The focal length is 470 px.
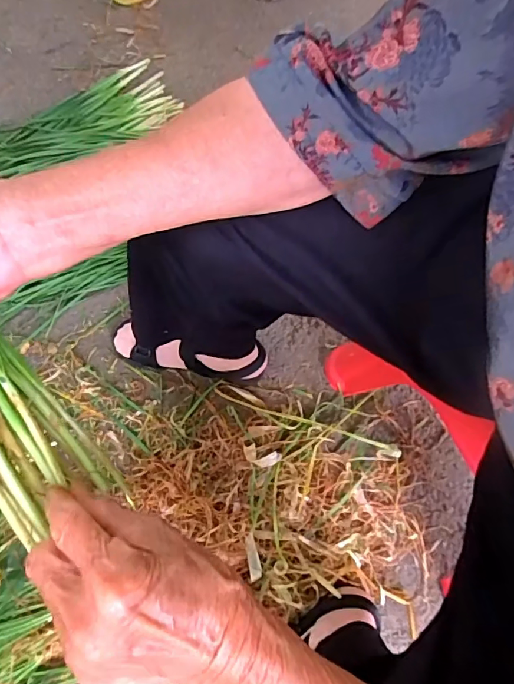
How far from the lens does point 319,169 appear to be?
0.918ft

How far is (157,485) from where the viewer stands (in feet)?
2.10

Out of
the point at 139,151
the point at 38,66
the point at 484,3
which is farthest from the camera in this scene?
the point at 38,66

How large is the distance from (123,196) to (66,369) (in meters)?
0.52

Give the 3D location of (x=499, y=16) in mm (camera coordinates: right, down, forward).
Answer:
(88, -124, 203)

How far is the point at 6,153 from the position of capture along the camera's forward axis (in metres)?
0.76

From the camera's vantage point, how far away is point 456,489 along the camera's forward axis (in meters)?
0.70

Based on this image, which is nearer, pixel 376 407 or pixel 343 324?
pixel 343 324

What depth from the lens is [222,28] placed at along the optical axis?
0.94m

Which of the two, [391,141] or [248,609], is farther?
[391,141]

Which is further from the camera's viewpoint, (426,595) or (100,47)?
(100,47)

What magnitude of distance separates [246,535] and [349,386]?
0.25 metres

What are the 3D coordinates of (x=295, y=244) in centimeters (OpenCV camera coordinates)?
(2.0, -6.3, 32.0)

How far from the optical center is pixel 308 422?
0.70 meters

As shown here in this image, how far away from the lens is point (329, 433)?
0.70 m

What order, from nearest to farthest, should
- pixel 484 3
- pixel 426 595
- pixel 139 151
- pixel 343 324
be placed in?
pixel 484 3, pixel 139 151, pixel 343 324, pixel 426 595

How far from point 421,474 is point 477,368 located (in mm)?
389

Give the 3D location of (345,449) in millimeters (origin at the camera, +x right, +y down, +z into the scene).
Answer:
(116, 156, 702)

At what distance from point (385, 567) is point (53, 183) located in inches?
24.73

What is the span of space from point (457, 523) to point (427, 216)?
51.1 cm

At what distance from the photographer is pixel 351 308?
0.35 m

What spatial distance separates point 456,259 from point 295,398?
0.41 m

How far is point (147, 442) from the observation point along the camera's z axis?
0.67 m
